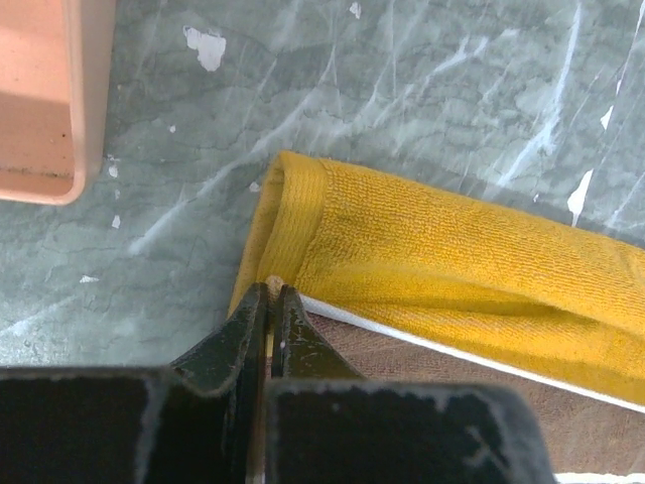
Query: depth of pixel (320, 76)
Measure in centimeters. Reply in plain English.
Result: 15.0 centimetres from the camera.
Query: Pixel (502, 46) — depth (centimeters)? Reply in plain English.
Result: About 17.6 centimetres.
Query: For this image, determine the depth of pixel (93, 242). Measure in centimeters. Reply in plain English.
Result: The depth is 13.3 centimetres.
